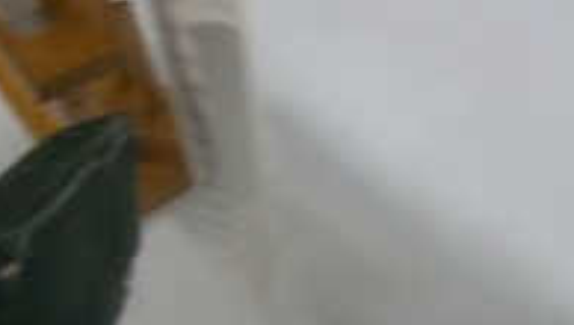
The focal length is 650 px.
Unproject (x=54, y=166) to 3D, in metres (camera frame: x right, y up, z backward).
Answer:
(-0.028, 0.000, -0.080)

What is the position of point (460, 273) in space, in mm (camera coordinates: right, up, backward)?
(67, -42, -246)

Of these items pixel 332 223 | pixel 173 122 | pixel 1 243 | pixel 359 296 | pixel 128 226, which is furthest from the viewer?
pixel 173 122

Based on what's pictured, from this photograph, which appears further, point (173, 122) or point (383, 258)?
point (173, 122)

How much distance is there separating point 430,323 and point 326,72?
0.516ft

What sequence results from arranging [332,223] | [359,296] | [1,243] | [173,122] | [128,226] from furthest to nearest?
1. [173,122]
2. [332,223]
3. [359,296]
4. [128,226]
5. [1,243]

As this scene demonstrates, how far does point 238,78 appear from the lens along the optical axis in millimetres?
111

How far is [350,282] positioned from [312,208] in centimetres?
4.2

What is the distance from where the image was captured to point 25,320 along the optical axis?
68 millimetres

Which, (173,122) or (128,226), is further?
(173,122)

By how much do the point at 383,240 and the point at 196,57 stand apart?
0.555 ft

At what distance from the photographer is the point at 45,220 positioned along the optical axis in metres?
0.07

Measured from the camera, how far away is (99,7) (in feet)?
0.98

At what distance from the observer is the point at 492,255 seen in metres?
0.25

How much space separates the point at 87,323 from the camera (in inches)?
3.23

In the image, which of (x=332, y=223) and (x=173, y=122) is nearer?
(x=332, y=223)

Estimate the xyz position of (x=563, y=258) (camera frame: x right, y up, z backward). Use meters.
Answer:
(0.106, -0.037, -0.242)

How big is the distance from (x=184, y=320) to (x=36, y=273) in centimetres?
18.9

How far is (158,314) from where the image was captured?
256 mm

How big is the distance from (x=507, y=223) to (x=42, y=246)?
221mm

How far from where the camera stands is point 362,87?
33.1 cm

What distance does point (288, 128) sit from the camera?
1.044 feet

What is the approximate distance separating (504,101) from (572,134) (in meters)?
0.04
